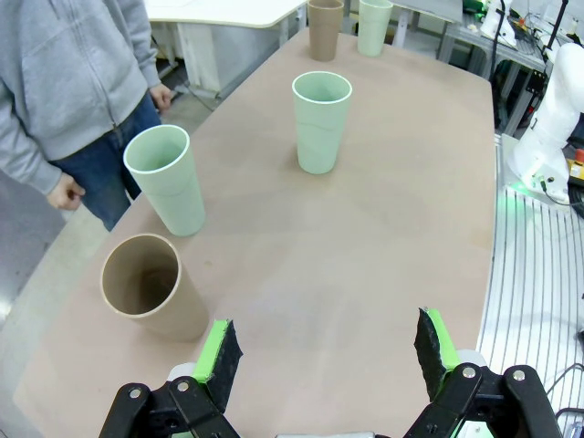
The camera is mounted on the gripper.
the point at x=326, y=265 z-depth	47.3 cm.
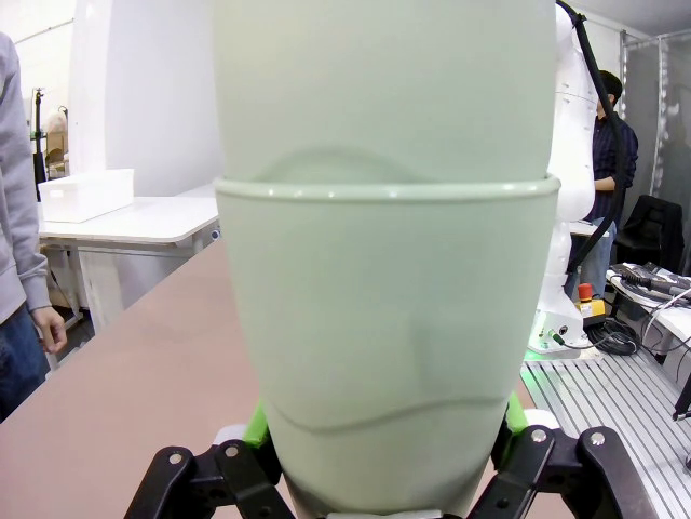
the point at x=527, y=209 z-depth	6.4 cm.
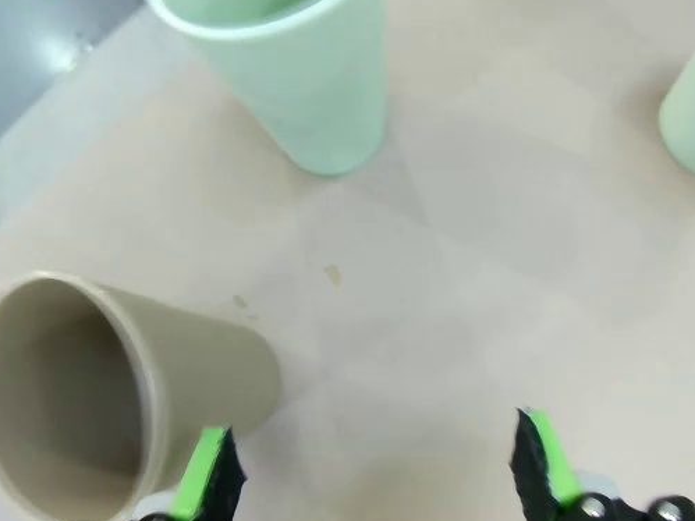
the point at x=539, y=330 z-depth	26.4 cm.
